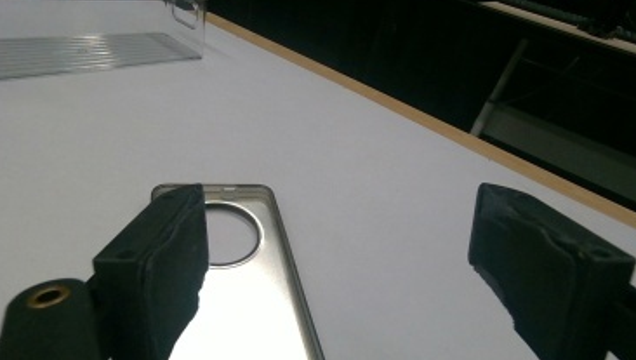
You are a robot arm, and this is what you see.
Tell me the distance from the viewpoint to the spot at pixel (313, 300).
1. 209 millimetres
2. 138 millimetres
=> 1
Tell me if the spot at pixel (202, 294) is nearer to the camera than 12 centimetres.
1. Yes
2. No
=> 2
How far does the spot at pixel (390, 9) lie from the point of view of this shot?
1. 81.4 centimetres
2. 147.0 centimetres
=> 2
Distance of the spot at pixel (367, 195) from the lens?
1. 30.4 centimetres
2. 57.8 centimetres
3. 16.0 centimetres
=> 1
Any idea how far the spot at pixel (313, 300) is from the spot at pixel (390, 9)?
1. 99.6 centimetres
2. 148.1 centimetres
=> 2
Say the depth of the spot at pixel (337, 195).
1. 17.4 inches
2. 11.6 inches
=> 2
